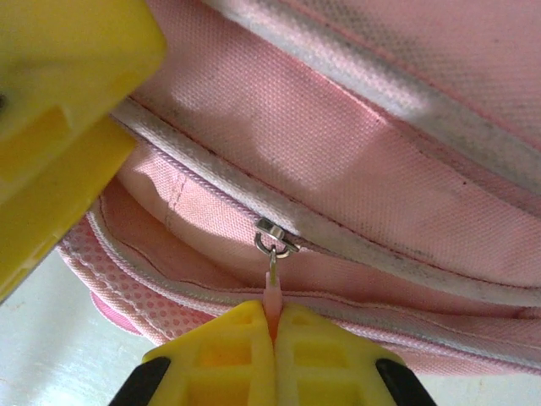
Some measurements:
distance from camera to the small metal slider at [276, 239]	4.1in
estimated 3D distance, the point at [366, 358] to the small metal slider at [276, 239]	1.8in
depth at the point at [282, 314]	3.3in
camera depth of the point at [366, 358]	2.5in
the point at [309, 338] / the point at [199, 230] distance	2.3in
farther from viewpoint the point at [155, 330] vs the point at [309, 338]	The point at [155, 330]
